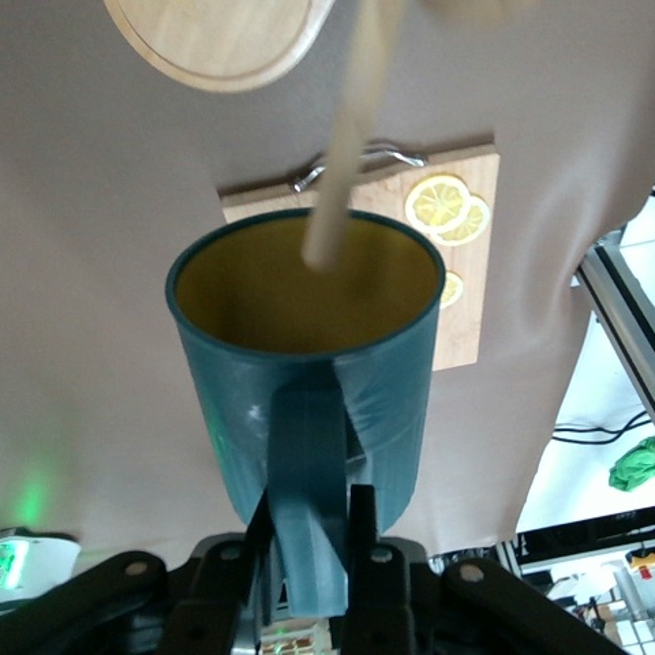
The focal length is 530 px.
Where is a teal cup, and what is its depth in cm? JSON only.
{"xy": [310, 362], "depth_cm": 12.9}
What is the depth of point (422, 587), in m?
0.11
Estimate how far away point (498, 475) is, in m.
1.10
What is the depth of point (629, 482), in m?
1.18
